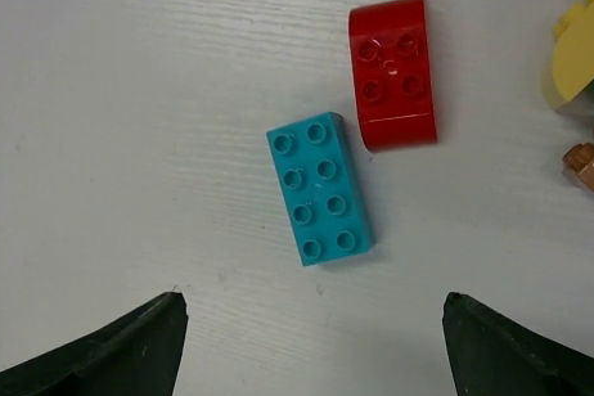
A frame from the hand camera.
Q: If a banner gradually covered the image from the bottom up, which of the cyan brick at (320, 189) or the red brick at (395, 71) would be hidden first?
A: The cyan brick.
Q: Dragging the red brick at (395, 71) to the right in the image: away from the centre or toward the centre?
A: Away from the centre.
